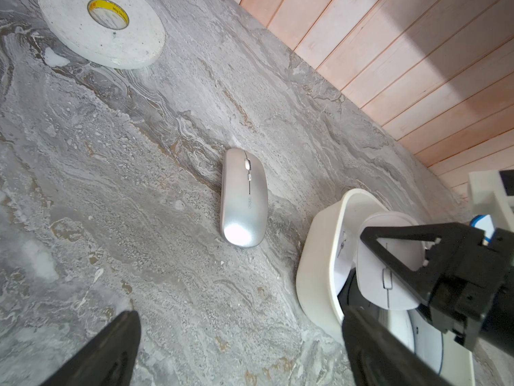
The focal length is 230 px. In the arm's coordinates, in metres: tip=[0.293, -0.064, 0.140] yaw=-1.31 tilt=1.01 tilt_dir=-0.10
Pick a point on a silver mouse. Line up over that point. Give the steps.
Silver mouse: at (244, 194)
Where the gripper would land: (169, 309)
Offset right in the image ~ 0.060 m
Offset up in the image ~ 0.103 m
Image right, in the arm's axes = (cos(yaw), sin(yaw)) = (cos(-1.31), sin(-1.31)) = (0.258, -0.966)
Image up, in the arm's axes = (-sin(yaw), cos(yaw)) = (0.966, 0.258)
Move = offset right * image right + offset up * image up = 0.060 * (0.258, -0.966) + 0.103 * (0.966, 0.258) = (0.115, -0.031) m
Goal = tip + move = (0.293, -0.064) + (0.115, -0.031) = (0.408, -0.095) m
Distance to move = sqrt(0.115**2 + (-0.031)**2) = 0.119 m
Lined up to begin with (within 0.02 m)? 0.119 >= 0.02, so no
